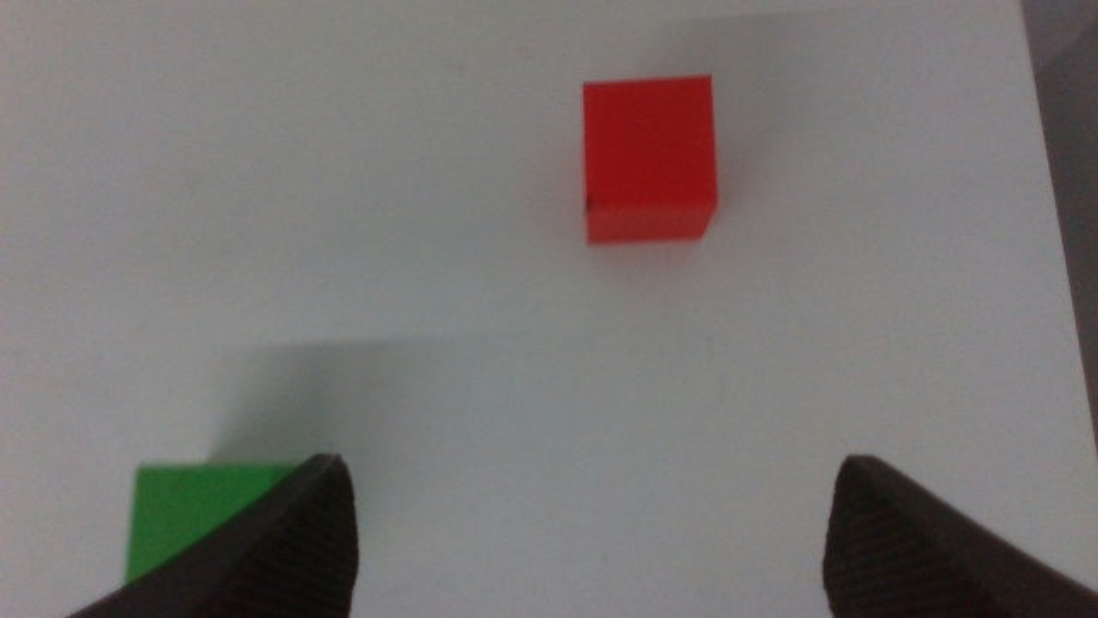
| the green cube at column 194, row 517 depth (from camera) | 27.0 centimeters |
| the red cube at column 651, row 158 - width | 4.9 centimeters |
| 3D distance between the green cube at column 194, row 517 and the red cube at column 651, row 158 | 20.7 centimeters |
